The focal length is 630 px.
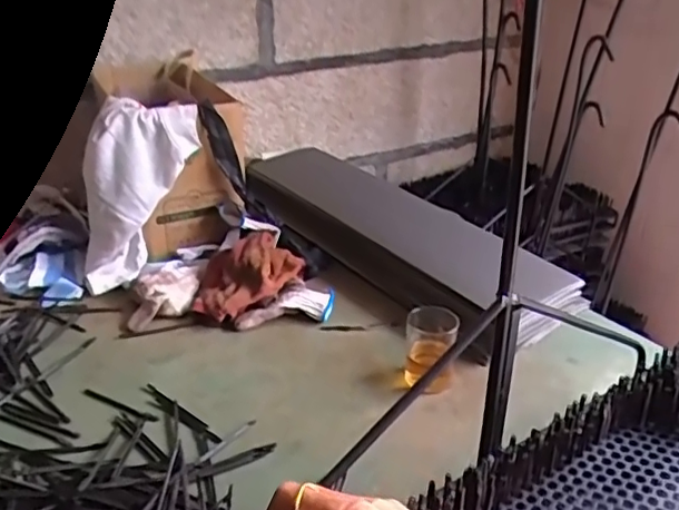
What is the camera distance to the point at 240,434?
2.153ft

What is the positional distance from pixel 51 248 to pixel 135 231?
0.15m

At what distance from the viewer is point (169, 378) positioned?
741 millimetres

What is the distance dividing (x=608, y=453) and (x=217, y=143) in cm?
65.9

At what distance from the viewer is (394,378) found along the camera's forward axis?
0.74m

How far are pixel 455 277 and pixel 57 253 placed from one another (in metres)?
0.62

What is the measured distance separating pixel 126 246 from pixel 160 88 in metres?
0.38

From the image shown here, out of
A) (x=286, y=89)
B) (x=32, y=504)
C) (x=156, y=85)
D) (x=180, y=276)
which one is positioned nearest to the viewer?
(x=32, y=504)

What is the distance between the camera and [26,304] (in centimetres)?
87.5

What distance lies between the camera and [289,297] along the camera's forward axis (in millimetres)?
838

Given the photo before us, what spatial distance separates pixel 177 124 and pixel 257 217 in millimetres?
175

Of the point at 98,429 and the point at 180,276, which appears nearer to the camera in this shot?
the point at 98,429

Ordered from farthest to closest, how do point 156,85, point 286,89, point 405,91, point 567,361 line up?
point 405,91 > point 286,89 > point 156,85 > point 567,361

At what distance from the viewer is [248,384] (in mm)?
722

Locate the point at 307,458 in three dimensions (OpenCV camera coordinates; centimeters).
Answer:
(-3.2, 20.8, 64.4)

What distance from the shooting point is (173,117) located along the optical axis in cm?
87.6

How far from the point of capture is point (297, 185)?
105.1 cm

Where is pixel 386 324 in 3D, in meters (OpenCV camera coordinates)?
(0.065, 0.096, 0.867)

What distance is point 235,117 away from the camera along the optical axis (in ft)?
3.08

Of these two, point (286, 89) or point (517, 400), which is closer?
point (517, 400)

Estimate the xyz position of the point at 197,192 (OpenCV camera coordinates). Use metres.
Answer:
(-0.212, -0.094, 0.943)

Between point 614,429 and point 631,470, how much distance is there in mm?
48

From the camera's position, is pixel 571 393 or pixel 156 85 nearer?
pixel 571 393
